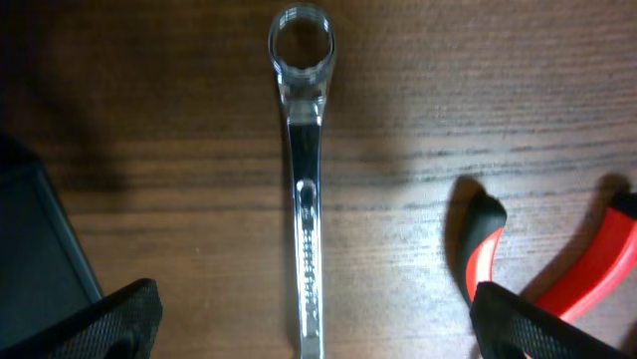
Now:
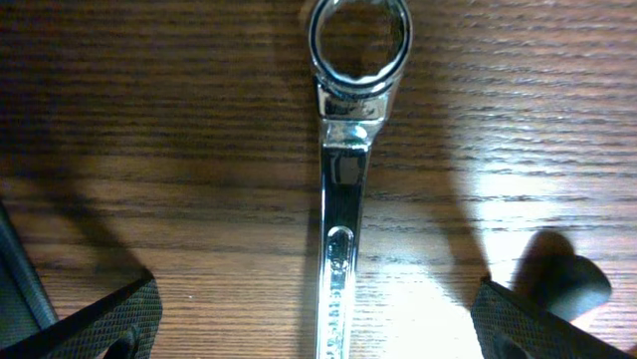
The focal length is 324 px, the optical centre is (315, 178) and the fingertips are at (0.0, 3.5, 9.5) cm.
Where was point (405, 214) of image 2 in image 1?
[356, 171]
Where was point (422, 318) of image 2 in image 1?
[379, 256]
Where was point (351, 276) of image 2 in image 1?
[318, 226]
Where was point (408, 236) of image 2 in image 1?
[360, 189]
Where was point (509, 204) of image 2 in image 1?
[432, 159]
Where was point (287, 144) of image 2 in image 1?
[263, 122]
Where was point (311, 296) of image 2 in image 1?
[291, 243]
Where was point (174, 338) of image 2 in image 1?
[188, 288]
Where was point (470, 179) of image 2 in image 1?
[401, 141]
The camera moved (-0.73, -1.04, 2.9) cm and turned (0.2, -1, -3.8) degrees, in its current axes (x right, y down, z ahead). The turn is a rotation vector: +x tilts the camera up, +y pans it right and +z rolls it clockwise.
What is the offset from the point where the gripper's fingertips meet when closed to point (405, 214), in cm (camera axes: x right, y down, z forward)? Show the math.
Match in image 1: (356, 171)
Lens distortion: small
With the camera's turn undone = (356, 171) rotated by (-0.2, 1, 3.8) degrees = (362, 175)
Shift in x = 362 - 405 = -43 px
Pixels from centre = 362 - 315 = 47 px
Depth = (focal length * move right - pixels from centre * move ahead) / shift = (324 * (-0.73) - 47 * 2.9) / (-43) = (-236.52 - 136.3) / (-43) = -372.82 / (-43) = 8.7 cm
Right of the camera = (x - centre x) * depth / focal length = (405 - 315) * 8.7 / 324 = 2.4 cm
Down from the camera = (y - centre y) * depth / focal length = (214 - 178) * 8.7 / 324 = 1.0 cm
From the fingertips = (right, down, depth) - fingertips = (2.4, 1.0, 8.7) - (0.0, 3.5, 9.5) = (2.4, -2.5, -0.8) cm
Would the fingertips close on that exact spot? no
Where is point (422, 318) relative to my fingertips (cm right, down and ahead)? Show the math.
Match in image 1: (379, 256)
Lens distortion: small
With the camera's turn undone = (379, 256) rotated by (-0.2, 1, 3.8) degrees = (380, 262)
Shift in y = 262 - 318 = -56 px
Pixels from centre = 262 - 178 = 84 px
Depth = (focal length * move down - pixels from centre * move ahead) / shift = (324 * (-1.04) - 84 * 2.9) / (-56) = (-336.96 - 243.6) / (-56) = -580.56 / (-56) = 10.4 cm
Right of the camera = (x - centre x) * depth / focal length = (422 - 315) * 10.4 / 324 = 3.4 cm
Down from the camera = (y - centre y) * depth / focal length = (318 - 178) * 10.4 / 324 = 4.5 cm
From the fingertips = (right, down, depth) - fingertips = (3.4, 4.5, 10.4) - (0.0, 3.5, 9.5) = (3.4, 1.0, 0.9) cm
Would the fingertips close on that exact spot? maybe
